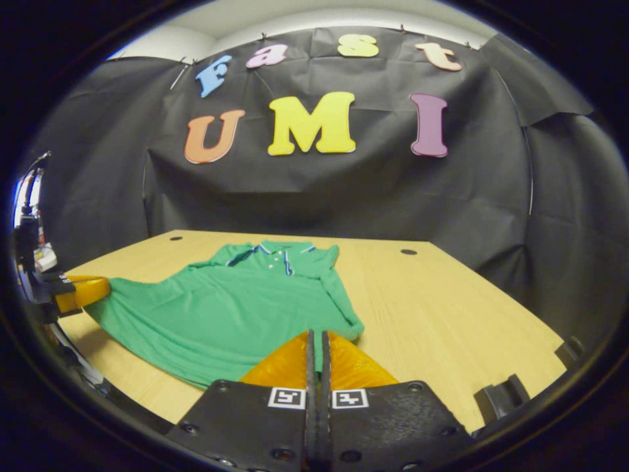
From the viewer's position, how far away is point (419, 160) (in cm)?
66.2

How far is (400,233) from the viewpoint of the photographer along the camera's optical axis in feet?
2.536

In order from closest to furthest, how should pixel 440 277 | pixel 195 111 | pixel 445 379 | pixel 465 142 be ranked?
pixel 445 379 → pixel 440 277 → pixel 465 142 → pixel 195 111

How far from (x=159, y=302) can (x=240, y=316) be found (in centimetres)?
17.8

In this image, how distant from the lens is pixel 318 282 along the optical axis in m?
0.412

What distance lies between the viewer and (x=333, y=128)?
27.12 inches

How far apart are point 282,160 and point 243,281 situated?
55.4cm

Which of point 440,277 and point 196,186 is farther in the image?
point 196,186

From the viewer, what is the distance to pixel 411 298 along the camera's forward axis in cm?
35.4

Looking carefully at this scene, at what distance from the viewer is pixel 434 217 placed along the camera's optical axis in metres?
0.715

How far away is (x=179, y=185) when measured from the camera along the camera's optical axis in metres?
0.826

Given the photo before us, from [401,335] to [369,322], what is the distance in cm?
5.8

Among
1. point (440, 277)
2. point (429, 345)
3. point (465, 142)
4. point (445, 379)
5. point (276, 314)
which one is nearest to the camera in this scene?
point (445, 379)

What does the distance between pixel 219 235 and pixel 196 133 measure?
585 mm

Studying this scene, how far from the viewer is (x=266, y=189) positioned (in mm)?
785

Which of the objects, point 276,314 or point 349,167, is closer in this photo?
point 276,314

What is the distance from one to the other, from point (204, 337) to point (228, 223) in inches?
27.63

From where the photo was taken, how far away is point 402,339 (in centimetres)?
24.5

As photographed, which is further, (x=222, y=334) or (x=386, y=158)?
(x=386, y=158)

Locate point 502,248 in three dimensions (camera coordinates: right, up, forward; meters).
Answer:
(0.751, -0.051, 0.584)

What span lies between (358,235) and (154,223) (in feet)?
3.389

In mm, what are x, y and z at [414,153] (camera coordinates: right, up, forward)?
(364, 351, 653)

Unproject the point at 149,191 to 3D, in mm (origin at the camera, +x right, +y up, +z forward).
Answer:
(-875, 272, 826)
